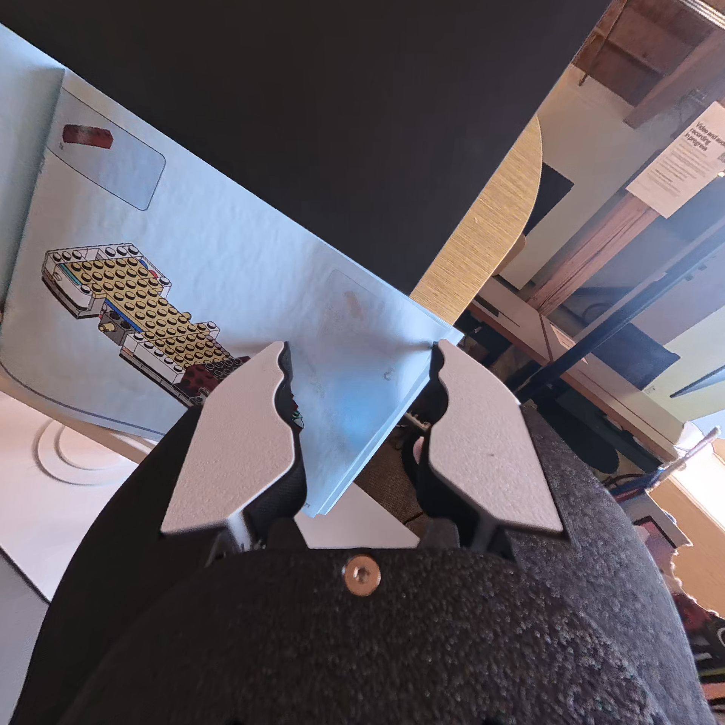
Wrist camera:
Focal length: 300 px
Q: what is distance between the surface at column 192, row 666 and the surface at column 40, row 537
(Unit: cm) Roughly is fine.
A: 29
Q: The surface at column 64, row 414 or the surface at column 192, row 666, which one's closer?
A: surface at column 192, row 666
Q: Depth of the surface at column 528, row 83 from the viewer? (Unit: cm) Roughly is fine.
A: 11
